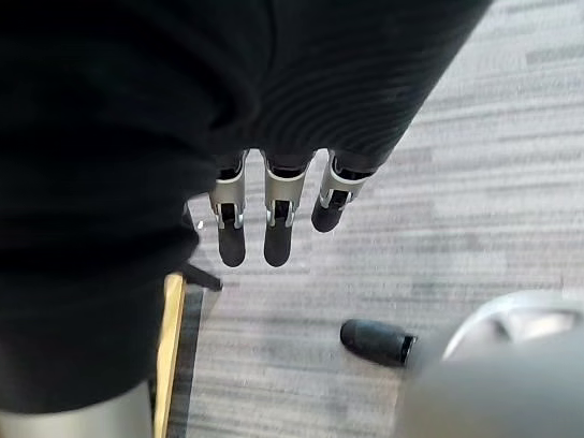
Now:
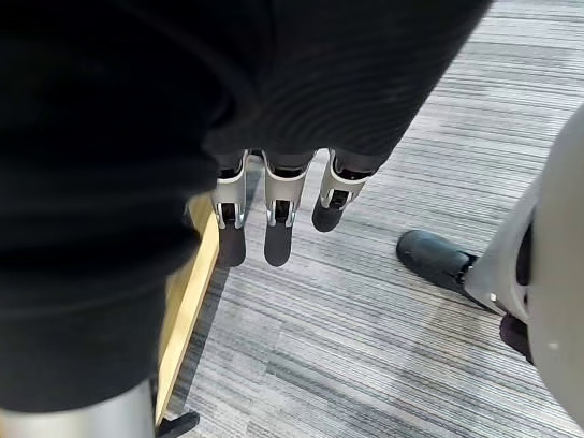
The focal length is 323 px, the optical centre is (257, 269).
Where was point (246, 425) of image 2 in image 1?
out of view
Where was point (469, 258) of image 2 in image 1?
[405, 340]
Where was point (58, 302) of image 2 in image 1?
on the gripper
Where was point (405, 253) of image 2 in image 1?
[350, 341]
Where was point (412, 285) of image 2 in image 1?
[367, 370]
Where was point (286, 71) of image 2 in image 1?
on the gripper
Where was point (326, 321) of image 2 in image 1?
[298, 427]
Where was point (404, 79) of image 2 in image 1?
on the gripper
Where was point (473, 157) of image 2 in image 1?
[381, 242]
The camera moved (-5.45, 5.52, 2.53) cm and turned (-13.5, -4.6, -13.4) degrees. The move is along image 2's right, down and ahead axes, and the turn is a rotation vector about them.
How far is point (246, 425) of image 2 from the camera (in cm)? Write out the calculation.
Match in image 1: out of view, so can't triangulate
Depth by eye ≈ 58.8 cm
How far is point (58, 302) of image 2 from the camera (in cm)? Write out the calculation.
Match in image 1: it moves with the camera, so can't triangulate
Depth by eye ≈ 4.5 cm
